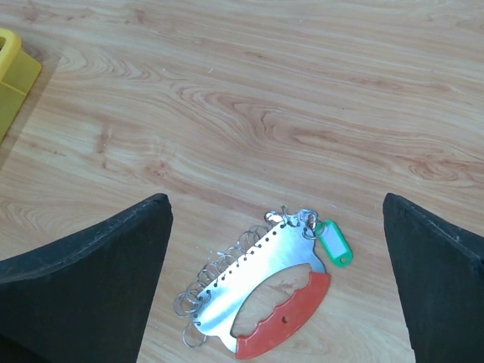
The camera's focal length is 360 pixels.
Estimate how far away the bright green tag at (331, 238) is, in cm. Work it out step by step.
Real size ≈ 4.6 cm
Edge pixels: (322, 222), (346, 265)
Size in pixels = √((346 - 322)² + (265 - 222)²) = 49 px
Distance from the camera = focal length × real size / size in pixels = 360 × 4.6 / 49 = 33.8 cm
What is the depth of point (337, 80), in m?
0.405
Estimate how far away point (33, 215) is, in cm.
43.4
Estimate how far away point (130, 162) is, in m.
0.428
